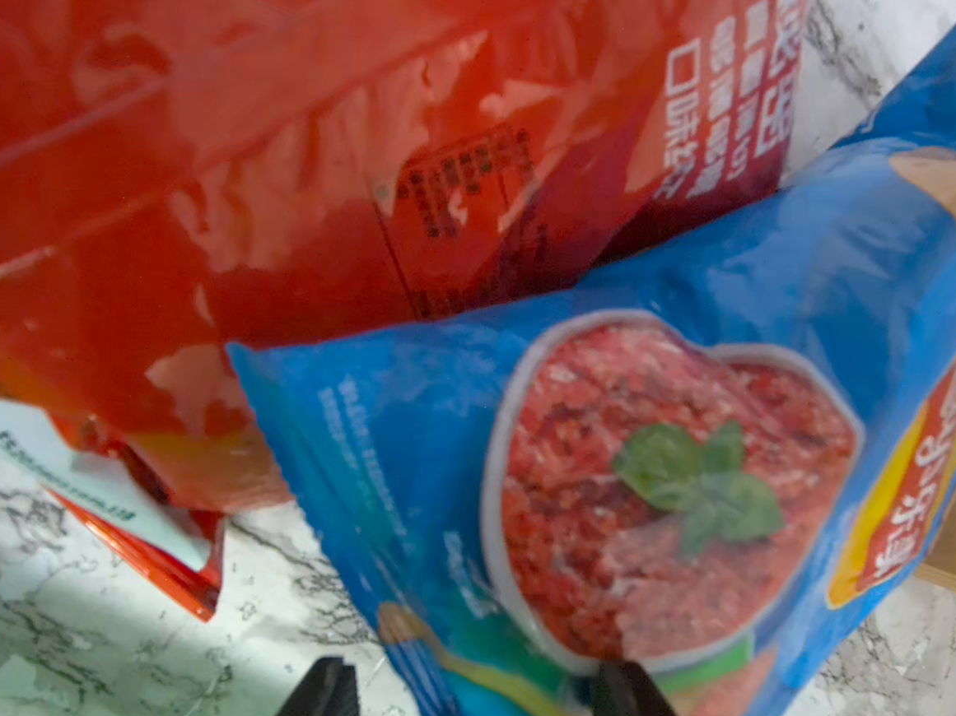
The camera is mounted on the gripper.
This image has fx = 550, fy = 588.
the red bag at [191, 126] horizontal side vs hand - left
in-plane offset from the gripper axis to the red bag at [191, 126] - 1.4 inches left, 3.2 inches up
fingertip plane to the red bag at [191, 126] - 0.4 inches
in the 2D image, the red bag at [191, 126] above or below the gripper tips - above
